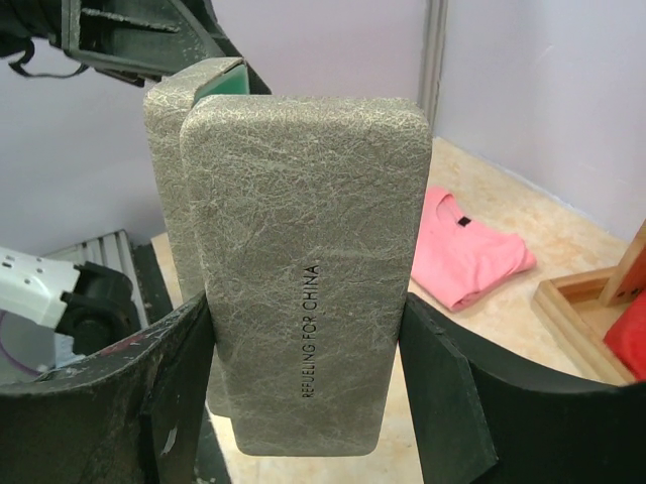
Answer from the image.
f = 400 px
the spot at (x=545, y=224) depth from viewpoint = 705 mm.
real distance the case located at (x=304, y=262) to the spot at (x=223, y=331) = 39 mm.
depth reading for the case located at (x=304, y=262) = 116 mm.
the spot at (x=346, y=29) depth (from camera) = 762 mm.
